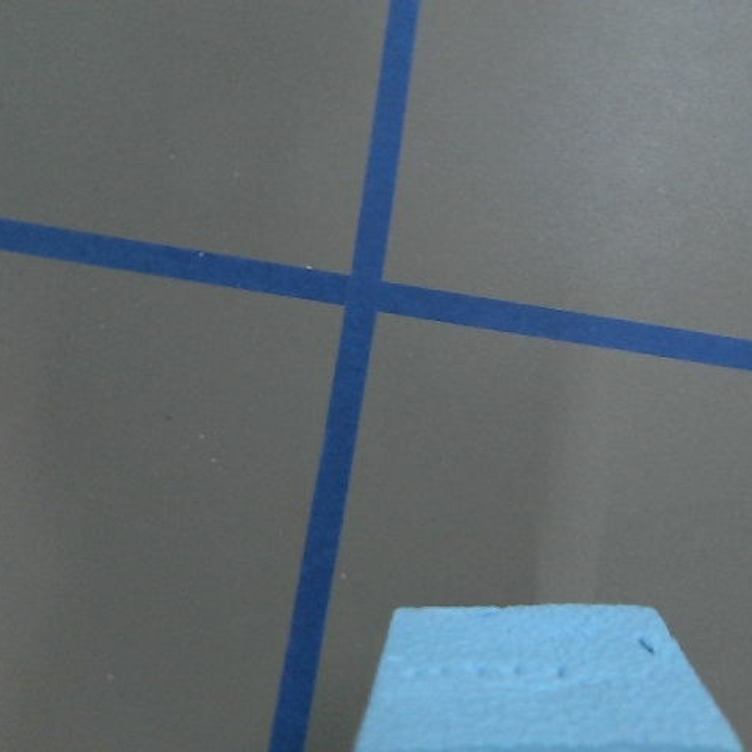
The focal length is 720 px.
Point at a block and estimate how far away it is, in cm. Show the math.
Location: (516, 677)
Edge pixels: (376, 678), (697, 678)
Span in pixels = 697 - 376 = 321 px
Actual span ≈ 5.6 cm
Distance = focal length × actual span / span in pixels = 720 × 5.6 / 321 = 12.6 cm
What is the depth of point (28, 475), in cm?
21.3
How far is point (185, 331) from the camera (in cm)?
22.2
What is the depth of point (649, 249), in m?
0.236
